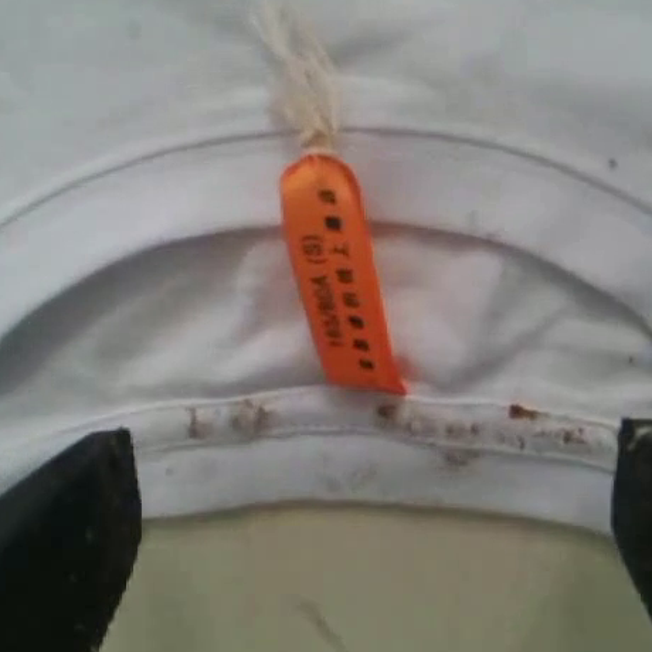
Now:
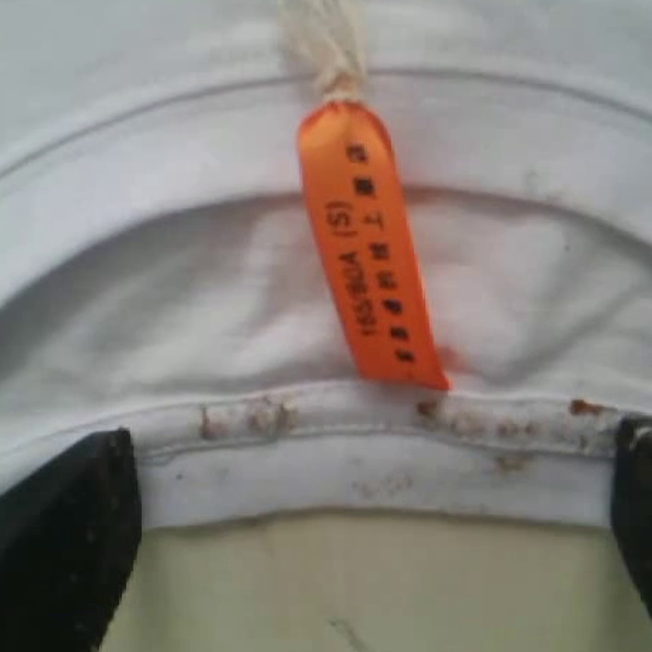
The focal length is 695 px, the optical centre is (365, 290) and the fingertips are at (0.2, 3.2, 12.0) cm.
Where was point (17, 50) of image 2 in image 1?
[47, 105]
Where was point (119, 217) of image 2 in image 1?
[126, 245]
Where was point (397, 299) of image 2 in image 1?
[360, 316]
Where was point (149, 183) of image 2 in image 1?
[153, 217]
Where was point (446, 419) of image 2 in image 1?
[403, 420]
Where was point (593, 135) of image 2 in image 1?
[524, 184]
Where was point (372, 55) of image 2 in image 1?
[344, 117]
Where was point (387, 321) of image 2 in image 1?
[351, 334]
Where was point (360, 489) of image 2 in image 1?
[329, 483]
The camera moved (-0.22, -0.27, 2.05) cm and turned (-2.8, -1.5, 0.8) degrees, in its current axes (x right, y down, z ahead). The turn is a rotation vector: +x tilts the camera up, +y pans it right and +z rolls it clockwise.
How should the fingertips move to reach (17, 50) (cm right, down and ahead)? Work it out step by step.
Same point in image 1: (47, 105)
Lens distortion: small
Corrected for the turn = (47, 105) rotated by (2.8, 1.5, -0.8) degrees = (62, 75)
Shift in x = 62 − 17 = 45 px
Pixels from centre = 62 − 365 = -303 px
Depth = (focal length × move right − pixels from centre × move ahead) ÷ shift = (695 × (-0.22) − (-303) × 2.05) ÷ 45 = (-152.9 − (-621.15)) ÷ 45 = 468.25 ÷ 45 = 10.4 cm
Right of the camera = (x − centre x) × depth ÷ focal length = (17 − 365) × 10.4 ÷ 695 = -5.2 cm
Down from the camera = (y − centre y) × depth ÷ focal length = (50 − 290) × 10.4 ÷ 695 = -3.6 cm
From the fingertips = (right, down, depth) − fingertips = (-5.2, -3.6, 10.4) − (0.2, 3.2, 12.0) = (-5.4, -6.8, -1.6) cm
Between the fingers? no
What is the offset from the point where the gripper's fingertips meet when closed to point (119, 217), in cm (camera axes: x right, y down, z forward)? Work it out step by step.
Same point in image 1: (126, 245)
Lens distortion: small
Corrected for the turn = (126, 245) rotated by (2.8, 1.5, -0.8) degrees = (144, 215)
Shift in x = 144 − 119 = 25 px
Pixels from centre = 144 − 365 = -221 px
Depth = (focal length × move right − pixels from centre × move ahead) ÷ shift = (695 × (-0.22) − (-221) × 2.05) ÷ 25 = (-152.9 − (-453.05)) ÷ 25 = 300.15 ÷ 25 = 12.0 cm
Right of the camera = (x − centre x) × depth ÷ focal length = (119 − 365) × 12.0 ÷ 695 = -4.2 cm
Down from the camera = (y − centre y) × depth ÷ focal length = (217 − 290) × 12.0 ÷ 695 = -1.3 cm
From the fingertips = (right, down, depth) − fingertips = (-4.2, -1.3, 12.0) − (0.2, 3.2, 12.0) = (-4.4, -4.5, 0.0) cm
Between the fingers? no
